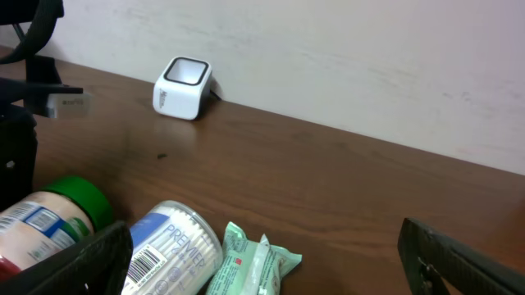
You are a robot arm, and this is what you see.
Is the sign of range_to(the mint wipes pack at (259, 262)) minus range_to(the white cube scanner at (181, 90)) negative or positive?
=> negative
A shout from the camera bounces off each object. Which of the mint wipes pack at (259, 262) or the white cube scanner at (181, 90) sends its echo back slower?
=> the white cube scanner
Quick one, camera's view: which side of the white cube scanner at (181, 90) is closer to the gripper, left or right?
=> right
